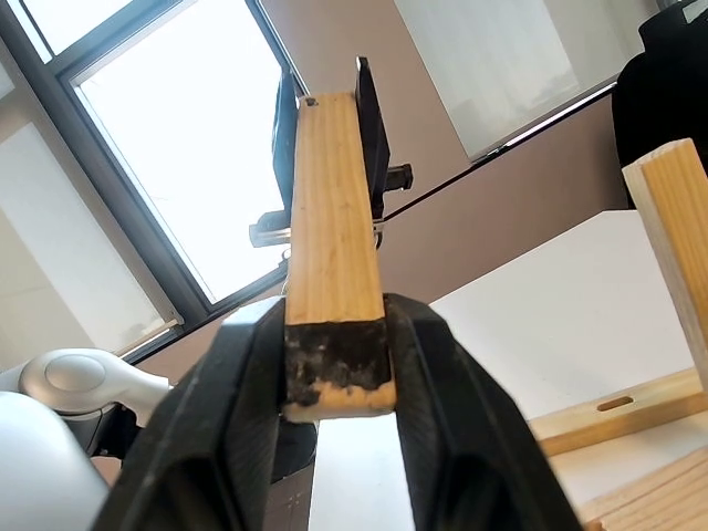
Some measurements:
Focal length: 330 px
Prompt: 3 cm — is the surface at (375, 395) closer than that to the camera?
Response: No.

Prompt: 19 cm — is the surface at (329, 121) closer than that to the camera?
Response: Yes.

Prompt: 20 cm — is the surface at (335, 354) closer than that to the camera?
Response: Yes.

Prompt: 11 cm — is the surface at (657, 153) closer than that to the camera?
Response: No.

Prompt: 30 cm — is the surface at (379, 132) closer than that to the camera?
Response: Yes.

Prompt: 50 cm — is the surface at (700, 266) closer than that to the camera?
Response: Yes.

